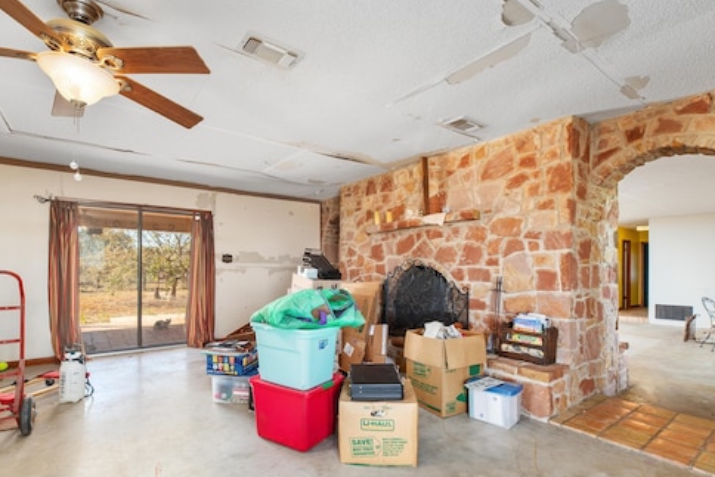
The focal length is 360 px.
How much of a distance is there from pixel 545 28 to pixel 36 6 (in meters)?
2.59

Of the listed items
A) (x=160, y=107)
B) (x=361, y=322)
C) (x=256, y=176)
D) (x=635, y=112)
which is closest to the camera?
(x=160, y=107)

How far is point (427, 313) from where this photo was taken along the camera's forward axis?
4.35 meters

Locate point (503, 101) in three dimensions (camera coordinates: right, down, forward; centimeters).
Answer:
(110, -103, 294)

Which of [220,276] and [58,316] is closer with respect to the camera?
[58,316]

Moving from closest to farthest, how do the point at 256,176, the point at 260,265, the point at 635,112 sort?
1. the point at 635,112
2. the point at 256,176
3. the point at 260,265

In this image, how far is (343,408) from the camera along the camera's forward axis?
2.26 metres

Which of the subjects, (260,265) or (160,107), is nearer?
(160,107)

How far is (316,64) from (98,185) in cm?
416

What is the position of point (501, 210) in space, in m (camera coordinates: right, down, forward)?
(1.40, -0.26, 3.69)

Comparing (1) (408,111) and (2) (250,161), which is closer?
(1) (408,111)

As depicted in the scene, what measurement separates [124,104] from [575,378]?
4452mm

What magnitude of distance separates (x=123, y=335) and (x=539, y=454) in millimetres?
6506

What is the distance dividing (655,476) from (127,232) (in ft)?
25.0

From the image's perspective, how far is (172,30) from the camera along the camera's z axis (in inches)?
79.4

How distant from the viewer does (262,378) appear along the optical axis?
103 inches

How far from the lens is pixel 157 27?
1.99 metres

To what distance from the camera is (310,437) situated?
2392mm

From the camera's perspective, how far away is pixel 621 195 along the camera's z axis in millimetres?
6274

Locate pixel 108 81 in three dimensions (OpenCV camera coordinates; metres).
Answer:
(-1.26, -0.78, 1.84)

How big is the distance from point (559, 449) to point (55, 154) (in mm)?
5790

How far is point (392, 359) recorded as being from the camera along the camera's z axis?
4.25 m

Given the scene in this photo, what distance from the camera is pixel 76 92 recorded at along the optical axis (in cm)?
180
